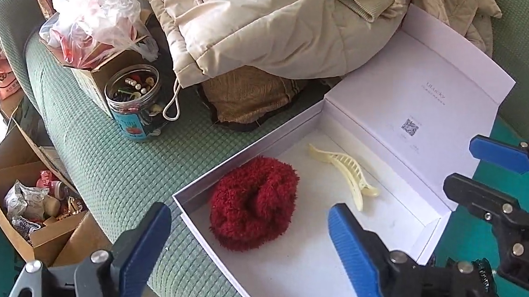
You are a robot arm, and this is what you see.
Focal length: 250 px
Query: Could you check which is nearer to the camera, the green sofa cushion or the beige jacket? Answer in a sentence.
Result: When the green sofa cushion and the beige jacket are compared by distance to the camera, the closer is the beige jacket.
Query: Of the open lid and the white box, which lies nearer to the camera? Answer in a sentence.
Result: The nearer to the camera, of the open lid and the white box, is the white box.
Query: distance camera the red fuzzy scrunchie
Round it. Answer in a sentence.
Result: The camera is separated from the red fuzzy scrunchie by 9 inches.
